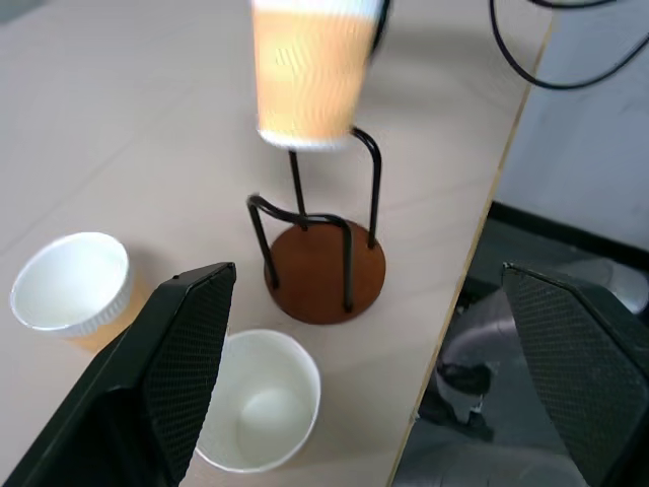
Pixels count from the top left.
Between the spot at 473,91 and the spot at 546,357, the one closer to the camera is the spot at 546,357.
From the camera's viewpoint, the farther of the spot at 527,343 and the spot at 393,309 is the spot at 393,309.
The depth of the spot at 242,445 is 10.5 in.
Of the two, the spot at 629,428 and the spot at 345,369, the farther is the spot at 345,369.
The direct distance between the spot at 527,343 and the spot at 629,428 works out to 1.2 in.
The spot at 546,357 lies at a distance from the spot at 393,309 of about 9.5 in.
